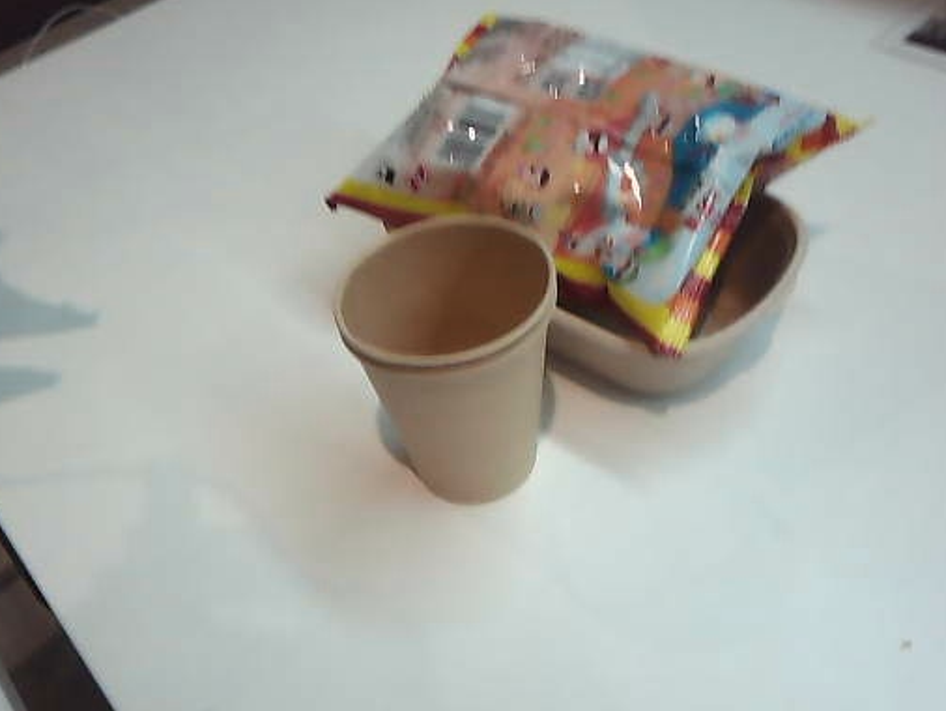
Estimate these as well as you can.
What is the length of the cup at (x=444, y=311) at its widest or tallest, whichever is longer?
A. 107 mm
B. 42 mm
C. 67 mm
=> A.
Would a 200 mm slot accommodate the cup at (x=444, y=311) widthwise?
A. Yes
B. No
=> A.
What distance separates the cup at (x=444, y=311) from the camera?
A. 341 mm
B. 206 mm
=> A.
